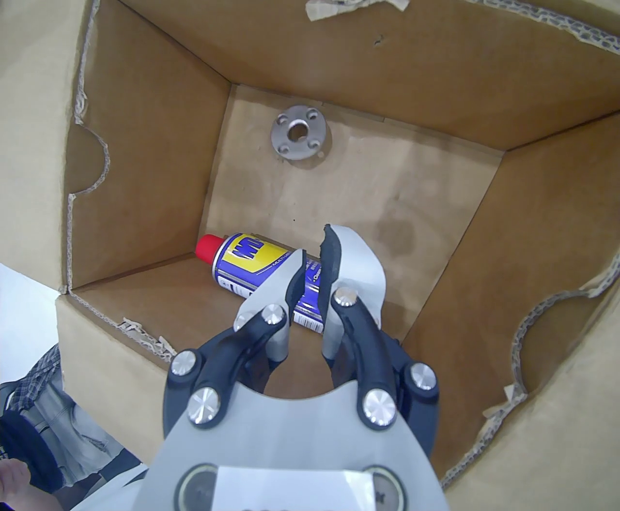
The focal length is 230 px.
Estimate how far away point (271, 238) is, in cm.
28.2
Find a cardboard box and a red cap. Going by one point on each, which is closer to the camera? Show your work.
Cardboard box: at (138, 112), depth ≈ 17.7 cm
Red cap: at (209, 244), depth ≈ 25.9 cm
Compare the depths: 17.7 < 25.9
Answer: cardboard box
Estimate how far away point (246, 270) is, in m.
0.226
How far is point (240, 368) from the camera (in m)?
0.072
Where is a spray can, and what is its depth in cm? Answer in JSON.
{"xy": [242, 261], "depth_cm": 22.9}
